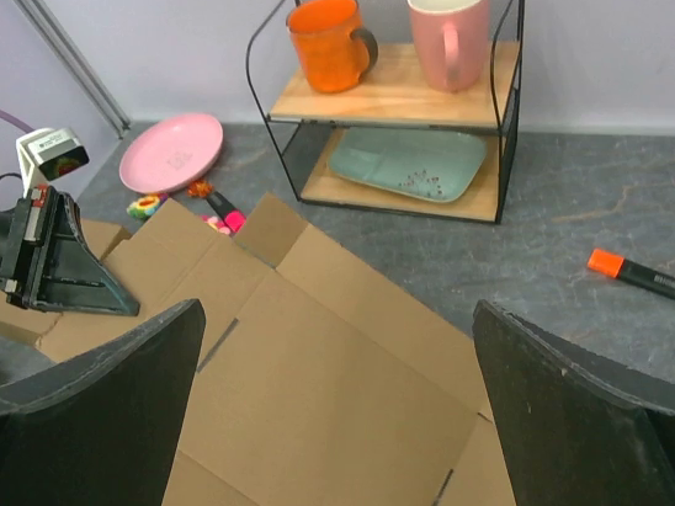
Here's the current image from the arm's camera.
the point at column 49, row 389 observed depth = 3.3 inches
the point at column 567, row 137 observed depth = 26.9 inches
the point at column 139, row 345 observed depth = 4.2 inches
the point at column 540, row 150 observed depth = 26.8 inches
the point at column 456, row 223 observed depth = 25.3 inches
